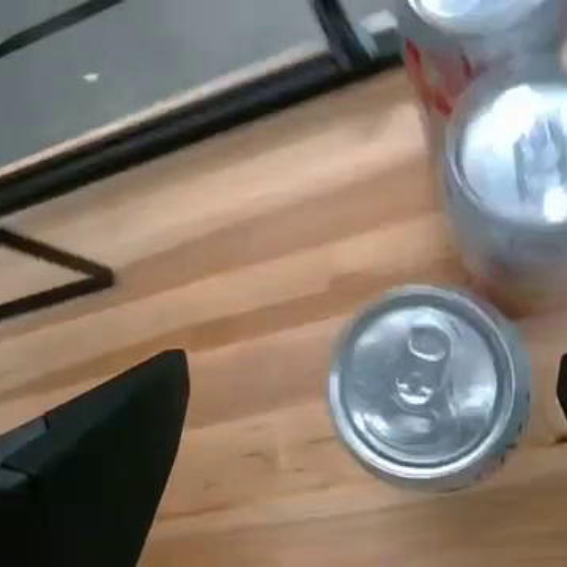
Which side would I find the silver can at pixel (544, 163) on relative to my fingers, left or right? right
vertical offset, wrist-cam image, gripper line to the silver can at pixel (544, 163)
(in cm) up: 3.6 centimeters
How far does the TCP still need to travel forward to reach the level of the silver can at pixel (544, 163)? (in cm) about 5.9 centimeters
